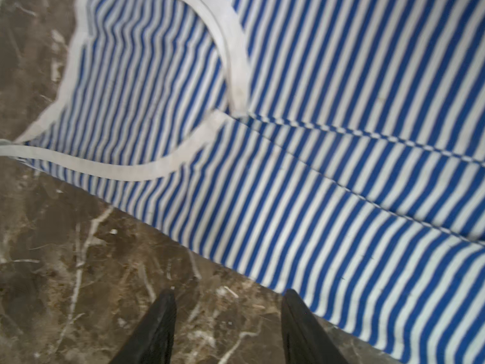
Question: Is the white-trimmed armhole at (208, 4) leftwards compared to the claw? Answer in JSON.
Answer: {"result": true}

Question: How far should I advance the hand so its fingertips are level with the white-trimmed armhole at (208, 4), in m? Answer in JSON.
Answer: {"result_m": 0.124}

